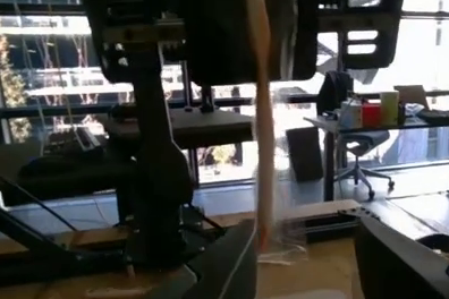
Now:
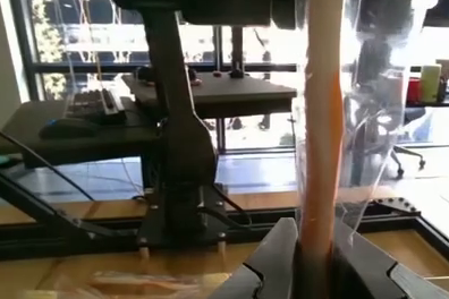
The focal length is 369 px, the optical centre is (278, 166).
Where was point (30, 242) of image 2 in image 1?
[20, 269]
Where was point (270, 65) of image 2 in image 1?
[239, 99]
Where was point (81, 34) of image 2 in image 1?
[46, 79]
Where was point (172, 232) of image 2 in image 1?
[156, 250]
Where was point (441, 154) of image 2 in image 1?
[410, 175]
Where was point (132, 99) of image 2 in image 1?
[106, 136]
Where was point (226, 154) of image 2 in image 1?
[200, 188]
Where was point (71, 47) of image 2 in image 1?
[37, 91]
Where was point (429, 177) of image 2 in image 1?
[398, 197]
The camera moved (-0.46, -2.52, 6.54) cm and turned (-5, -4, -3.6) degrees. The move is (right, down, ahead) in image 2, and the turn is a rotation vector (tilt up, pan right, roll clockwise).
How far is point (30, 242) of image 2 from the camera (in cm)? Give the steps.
Match in image 1: (20, 269)
Lens distortion: small
With the camera's turn undone = (20, 269) rotated by (5, 4, 3.6) degrees = (56, 217)
Parallax in x = 56 - 30 = 26 px
Pixels from centre = 56 - 278 = -222 px
Depth = (focal length × move right - pixels from centre × move ahead) / parallax = (369 × (-0.46) - (-222) × 6.54) / 26 = (-169.74 - (-1451.88)) / 26 = 1282.14 / 26 = 49.3 cm
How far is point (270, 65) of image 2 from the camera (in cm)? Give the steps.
Match in image 1: (239, 99)
Lens distortion: small
With the camera's turn undone = (239, 99) rotated by (5, 4, 3.6) degrees = (270, 64)
Parallax in y = 64 - 65 = -1 px, too small to triangulate
Estimated depth ≈ 336.4 cm
